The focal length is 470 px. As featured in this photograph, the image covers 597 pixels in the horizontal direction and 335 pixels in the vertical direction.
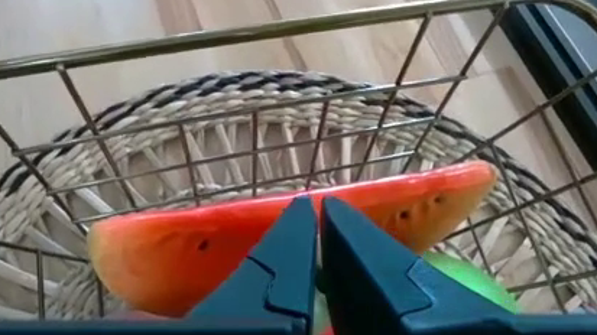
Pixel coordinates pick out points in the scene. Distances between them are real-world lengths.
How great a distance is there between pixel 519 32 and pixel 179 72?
0.215 m

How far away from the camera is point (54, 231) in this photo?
22.7 cm

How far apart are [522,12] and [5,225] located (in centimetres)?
32.1

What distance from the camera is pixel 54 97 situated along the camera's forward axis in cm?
25.4

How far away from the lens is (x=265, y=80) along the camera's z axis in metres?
0.267

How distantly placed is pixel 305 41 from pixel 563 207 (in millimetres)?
174

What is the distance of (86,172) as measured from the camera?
23.5cm

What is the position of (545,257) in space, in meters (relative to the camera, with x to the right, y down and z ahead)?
(0.130, 0.047, 0.251)

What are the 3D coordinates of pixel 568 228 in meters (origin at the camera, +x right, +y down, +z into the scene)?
(0.145, 0.033, 0.257)

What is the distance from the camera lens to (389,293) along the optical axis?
0.211ft

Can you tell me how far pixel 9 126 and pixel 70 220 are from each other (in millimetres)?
66

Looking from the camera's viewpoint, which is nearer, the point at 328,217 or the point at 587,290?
the point at 328,217

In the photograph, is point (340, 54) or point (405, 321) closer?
point (405, 321)

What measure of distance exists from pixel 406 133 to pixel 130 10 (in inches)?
7.14

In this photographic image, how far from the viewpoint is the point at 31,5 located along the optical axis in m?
0.273

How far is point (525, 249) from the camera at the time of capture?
0.252 metres

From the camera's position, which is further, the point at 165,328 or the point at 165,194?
the point at 165,194

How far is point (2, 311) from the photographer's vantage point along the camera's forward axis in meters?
0.213

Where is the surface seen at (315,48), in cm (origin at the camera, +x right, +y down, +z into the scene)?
(1.0, -7.3, 28.5)

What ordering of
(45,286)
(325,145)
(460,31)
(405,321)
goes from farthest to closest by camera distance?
(460,31) > (325,145) > (45,286) > (405,321)

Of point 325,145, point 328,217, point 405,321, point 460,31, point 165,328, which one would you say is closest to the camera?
point 165,328

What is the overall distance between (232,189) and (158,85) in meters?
0.075

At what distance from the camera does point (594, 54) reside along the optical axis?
0.303 metres
